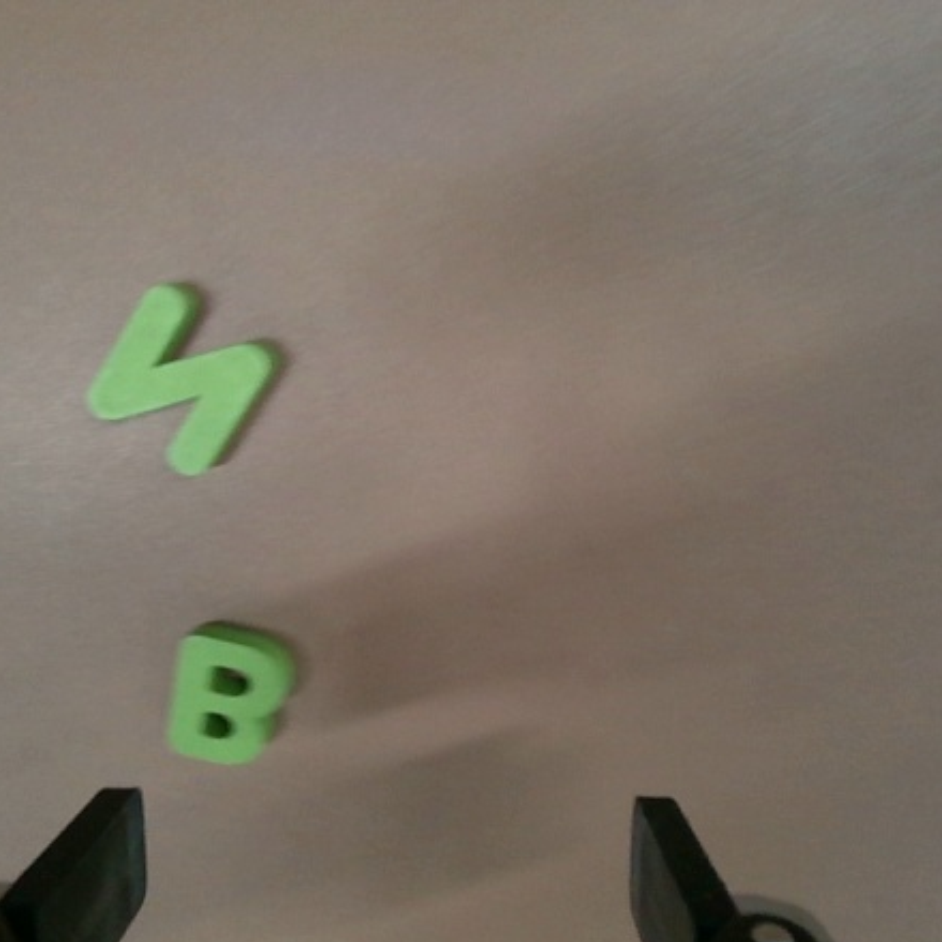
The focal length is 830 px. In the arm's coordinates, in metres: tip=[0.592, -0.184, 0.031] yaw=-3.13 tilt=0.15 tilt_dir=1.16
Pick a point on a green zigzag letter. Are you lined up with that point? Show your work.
Green zigzag letter: at (142, 380)
Going straight down, the gripper lands at: (407, 747)
Error right in the image ≈ -0.053 m
Error up in the image ≈ 0.089 m
Image right, in the arm's axes = (cos(yaw), sin(yaw)) = (cos(-3.13), sin(-3.13)) = (-1.000, -0.012)
Image up, in the arm's axes = (-sin(yaw), cos(yaw)) = (0.012, -1.000)
Move = error right × image right + error up × image up = -0.053 × (-1.000, -0.012) + 0.089 × (0.012, -1.000) = (0.054, -0.088) m
New position = tip + move = (0.592, -0.184) + (0.054, -0.088) = (0.646, -0.272) m
Distance to move = √(0.054² + (-0.088)²) = 0.103 m
Lined up (within 0.02 m)? 0.103 ≥ 0.02, so no
